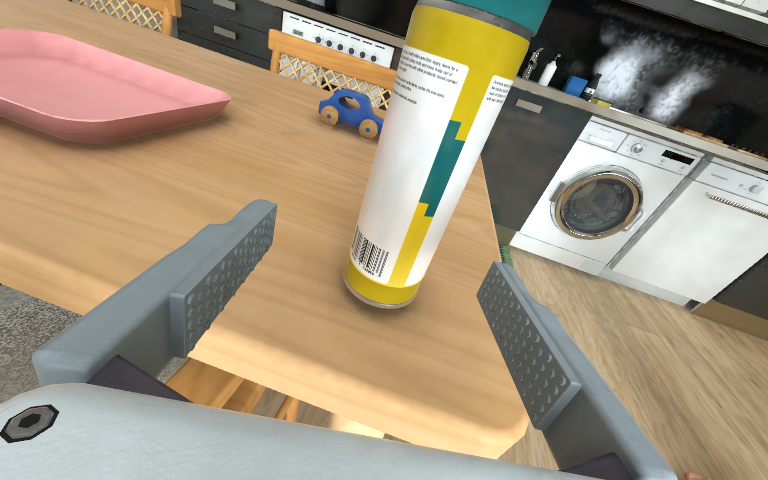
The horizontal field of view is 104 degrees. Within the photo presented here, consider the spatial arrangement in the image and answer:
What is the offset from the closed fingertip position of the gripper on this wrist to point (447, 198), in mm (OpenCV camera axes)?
(34, -28, 15)

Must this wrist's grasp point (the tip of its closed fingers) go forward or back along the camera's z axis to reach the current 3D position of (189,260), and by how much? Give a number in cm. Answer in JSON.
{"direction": "back", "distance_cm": 6.2}

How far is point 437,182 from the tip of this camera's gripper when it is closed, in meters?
0.045

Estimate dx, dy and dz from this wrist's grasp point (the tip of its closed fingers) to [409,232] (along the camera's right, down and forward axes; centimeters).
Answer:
(1.4, -1.0, 2.3)

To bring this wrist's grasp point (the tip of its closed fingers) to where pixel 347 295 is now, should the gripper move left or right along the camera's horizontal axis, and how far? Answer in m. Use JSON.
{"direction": "left", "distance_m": 0.026}

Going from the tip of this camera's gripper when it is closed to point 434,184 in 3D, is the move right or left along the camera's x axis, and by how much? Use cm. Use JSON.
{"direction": "right", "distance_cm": 2.6}

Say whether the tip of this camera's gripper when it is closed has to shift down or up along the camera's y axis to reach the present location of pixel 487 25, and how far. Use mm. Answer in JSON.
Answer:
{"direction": "up", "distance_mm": 89}

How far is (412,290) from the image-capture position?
20.4 cm

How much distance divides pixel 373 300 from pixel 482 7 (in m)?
0.160

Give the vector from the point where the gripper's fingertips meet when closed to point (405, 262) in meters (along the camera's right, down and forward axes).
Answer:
(0.013, 0.007, 0.035)

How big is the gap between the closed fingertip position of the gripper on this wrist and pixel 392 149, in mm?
53

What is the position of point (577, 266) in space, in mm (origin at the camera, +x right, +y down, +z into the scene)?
(1250, 171, 1948)

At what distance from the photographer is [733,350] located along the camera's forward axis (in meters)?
1.705

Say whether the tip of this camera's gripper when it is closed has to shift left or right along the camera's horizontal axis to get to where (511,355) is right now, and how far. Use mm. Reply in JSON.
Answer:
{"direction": "right", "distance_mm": 48}

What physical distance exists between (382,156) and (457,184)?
0.138 feet

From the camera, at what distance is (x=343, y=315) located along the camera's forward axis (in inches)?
7.93

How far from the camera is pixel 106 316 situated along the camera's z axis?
62mm

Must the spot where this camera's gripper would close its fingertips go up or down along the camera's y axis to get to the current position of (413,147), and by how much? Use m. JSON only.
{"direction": "up", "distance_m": 0.051}

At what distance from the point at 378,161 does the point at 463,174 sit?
0.150 feet

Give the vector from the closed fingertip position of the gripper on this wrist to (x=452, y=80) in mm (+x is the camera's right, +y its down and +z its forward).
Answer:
(29, -73, -19)
